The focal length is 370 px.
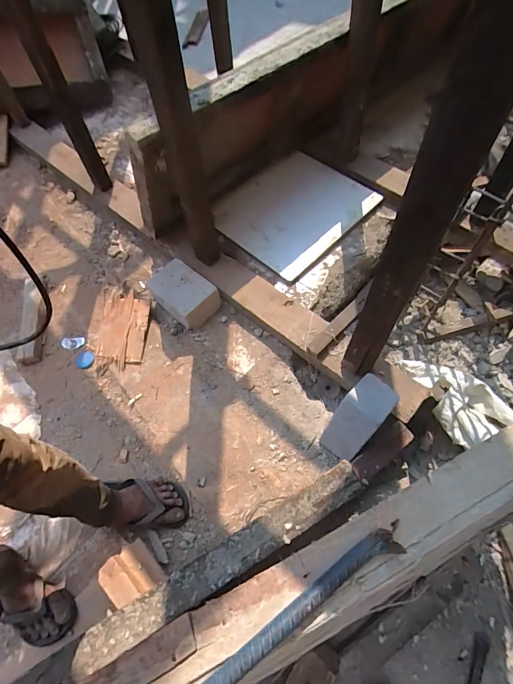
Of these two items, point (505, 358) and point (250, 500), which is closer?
point (250, 500)

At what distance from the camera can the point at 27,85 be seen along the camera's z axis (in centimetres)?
146.6

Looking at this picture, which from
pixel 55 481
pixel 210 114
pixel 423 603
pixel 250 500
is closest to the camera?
pixel 55 481

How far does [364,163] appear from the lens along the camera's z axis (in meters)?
1.56

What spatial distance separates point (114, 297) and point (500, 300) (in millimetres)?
1349

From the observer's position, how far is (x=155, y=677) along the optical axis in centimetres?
40.4

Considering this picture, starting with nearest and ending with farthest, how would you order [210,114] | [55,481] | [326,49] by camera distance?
[55,481], [210,114], [326,49]

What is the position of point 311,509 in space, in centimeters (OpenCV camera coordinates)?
(11.6, 35.1, 77.7)

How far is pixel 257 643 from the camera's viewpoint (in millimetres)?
389

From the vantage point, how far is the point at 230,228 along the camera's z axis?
4.626 feet

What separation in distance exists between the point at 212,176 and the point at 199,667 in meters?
1.26

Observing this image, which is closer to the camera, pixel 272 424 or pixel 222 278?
pixel 272 424

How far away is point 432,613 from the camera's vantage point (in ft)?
2.46

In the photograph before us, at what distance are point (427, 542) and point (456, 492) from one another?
2.89 inches

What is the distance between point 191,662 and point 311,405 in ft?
2.36

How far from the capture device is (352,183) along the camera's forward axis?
1451 millimetres

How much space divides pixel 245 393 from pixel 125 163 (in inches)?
44.15

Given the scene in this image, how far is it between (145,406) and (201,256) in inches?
20.54

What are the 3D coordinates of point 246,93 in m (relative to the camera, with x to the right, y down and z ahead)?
(-0.029, -0.678, 1.014)

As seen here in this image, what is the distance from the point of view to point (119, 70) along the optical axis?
1754 millimetres

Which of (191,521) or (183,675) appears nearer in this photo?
(183,675)

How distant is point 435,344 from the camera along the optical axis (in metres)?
1.22

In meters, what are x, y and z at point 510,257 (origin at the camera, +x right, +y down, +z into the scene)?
(0.823, -0.274, 1.202)
